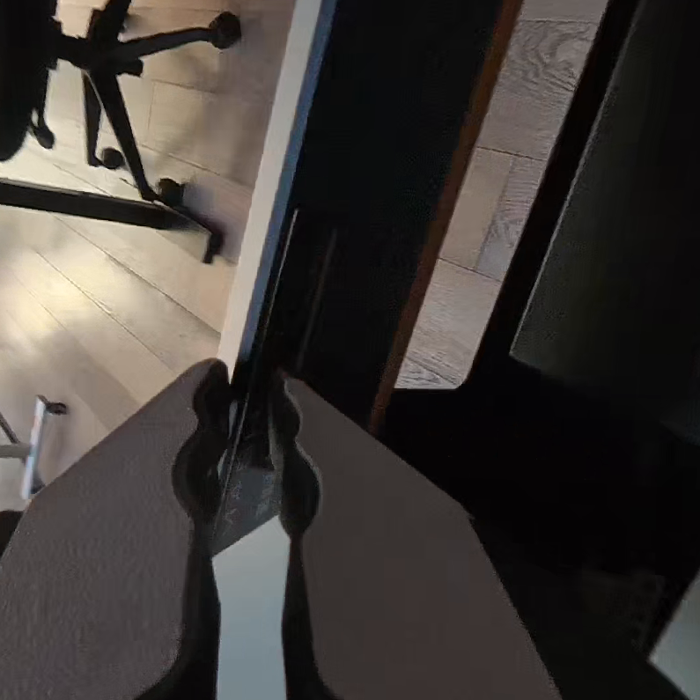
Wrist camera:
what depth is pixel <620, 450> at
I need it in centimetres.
26.4 centimetres
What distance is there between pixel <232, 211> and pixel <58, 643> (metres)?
1.615 metres
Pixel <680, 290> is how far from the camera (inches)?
9.5 inches
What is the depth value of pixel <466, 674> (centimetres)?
7.2 centimetres
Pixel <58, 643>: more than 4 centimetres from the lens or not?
yes
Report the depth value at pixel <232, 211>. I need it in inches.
64.2 inches
